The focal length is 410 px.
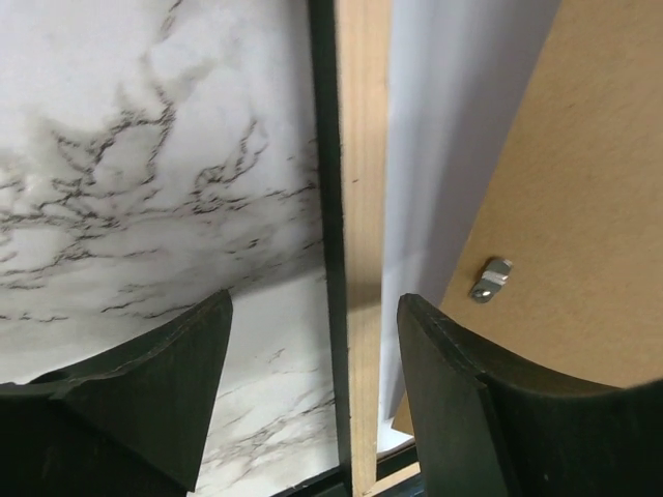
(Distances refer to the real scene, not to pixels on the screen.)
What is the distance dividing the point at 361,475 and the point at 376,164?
189 millimetres

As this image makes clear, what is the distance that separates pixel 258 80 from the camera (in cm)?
11.8

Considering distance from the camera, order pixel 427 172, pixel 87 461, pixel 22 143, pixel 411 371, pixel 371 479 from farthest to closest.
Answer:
pixel 371 479, pixel 427 172, pixel 411 371, pixel 22 143, pixel 87 461

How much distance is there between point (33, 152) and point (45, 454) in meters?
0.082

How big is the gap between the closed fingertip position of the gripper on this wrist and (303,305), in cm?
2.2

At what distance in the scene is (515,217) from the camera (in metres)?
0.131

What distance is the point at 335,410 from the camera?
0.716 feet

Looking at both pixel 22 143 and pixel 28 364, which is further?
pixel 28 364

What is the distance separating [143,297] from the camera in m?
0.138

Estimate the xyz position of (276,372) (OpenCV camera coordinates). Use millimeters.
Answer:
(-26, 54, 184)

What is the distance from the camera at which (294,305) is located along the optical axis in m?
0.168

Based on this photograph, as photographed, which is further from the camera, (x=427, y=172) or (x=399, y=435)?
(x=399, y=435)

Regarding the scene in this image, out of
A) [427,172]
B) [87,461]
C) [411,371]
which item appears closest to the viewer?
[87,461]

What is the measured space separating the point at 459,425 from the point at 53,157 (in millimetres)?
119

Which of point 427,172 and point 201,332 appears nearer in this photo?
point 201,332

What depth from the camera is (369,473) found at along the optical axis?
0.236 metres

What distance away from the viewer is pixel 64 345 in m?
0.135

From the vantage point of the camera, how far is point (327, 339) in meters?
0.186

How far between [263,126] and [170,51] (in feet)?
0.105

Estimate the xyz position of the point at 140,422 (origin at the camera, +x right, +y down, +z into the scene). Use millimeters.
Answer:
(-38, 33, 78)

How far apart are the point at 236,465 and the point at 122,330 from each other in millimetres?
109

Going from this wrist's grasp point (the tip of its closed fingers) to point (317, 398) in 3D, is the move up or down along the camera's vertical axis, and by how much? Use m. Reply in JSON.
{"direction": "down", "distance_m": 0.055}

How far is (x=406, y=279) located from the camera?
18.7 cm

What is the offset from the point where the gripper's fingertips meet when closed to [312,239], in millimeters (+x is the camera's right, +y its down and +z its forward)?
(-2, -24, 5)

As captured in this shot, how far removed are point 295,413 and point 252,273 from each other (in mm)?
92

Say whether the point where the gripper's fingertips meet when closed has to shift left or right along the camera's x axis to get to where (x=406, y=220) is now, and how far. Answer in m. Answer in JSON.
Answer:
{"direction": "right", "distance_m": 0.036}

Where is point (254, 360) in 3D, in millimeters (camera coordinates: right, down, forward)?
(-34, 46, 175)
